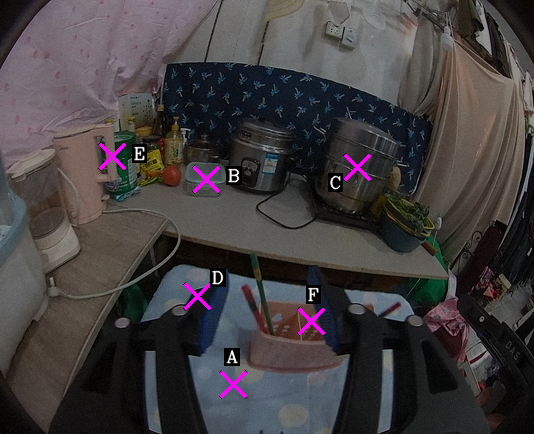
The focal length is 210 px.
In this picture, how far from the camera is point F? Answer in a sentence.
Its depth is about 11.8 inches.
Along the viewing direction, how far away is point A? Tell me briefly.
Looks like 10.1 inches.
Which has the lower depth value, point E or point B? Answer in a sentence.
I'd say point E.
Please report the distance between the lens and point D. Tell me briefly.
Approximately 3.4 inches.
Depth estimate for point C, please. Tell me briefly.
Roughly 24.4 inches.
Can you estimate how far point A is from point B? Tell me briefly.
23.4 inches or so.
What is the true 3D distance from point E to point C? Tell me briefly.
Roughly 28.5 inches in a straight line.
